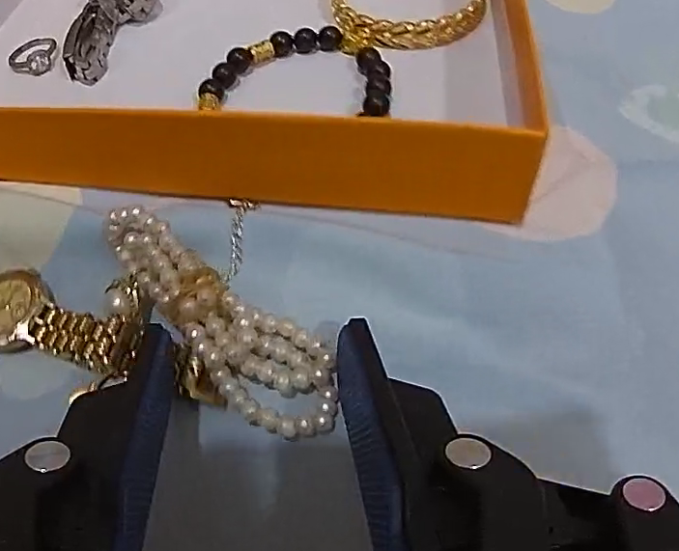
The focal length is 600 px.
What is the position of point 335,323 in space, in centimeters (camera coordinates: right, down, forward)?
(-0.1, 1.1, 13.4)

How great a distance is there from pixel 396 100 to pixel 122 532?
5.56 inches

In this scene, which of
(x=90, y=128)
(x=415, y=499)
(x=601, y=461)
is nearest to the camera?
(x=415, y=499)

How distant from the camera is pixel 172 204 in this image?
0.152m

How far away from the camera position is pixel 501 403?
12.3 cm

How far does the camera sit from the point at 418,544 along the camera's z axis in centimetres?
7.1

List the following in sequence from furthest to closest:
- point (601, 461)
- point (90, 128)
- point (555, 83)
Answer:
point (555, 83) → point (90, 128) → point (601, 461)

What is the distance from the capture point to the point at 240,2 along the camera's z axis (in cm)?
20.6

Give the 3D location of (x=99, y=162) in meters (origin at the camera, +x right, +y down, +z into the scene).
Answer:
(-0.063, -0.029, 0.146)

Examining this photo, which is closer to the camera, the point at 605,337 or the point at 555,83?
the point at 605,337

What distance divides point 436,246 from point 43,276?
9.9 cm

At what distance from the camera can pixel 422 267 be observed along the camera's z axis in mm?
140

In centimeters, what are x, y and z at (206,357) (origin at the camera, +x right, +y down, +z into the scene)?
(-2.8, 1.8, 12.6)

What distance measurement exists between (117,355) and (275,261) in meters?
0.043

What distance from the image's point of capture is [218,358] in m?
0.126

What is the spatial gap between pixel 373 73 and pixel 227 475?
0.119 meters

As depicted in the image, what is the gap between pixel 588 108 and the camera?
0.556ft

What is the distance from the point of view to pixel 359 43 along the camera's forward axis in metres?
0.181

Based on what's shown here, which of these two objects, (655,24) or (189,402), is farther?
(655,24)

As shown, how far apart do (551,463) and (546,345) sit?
27mm

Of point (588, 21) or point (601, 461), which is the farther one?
point (588, 21)

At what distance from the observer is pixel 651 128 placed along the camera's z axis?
0.165 meters

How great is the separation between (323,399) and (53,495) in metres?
0.064
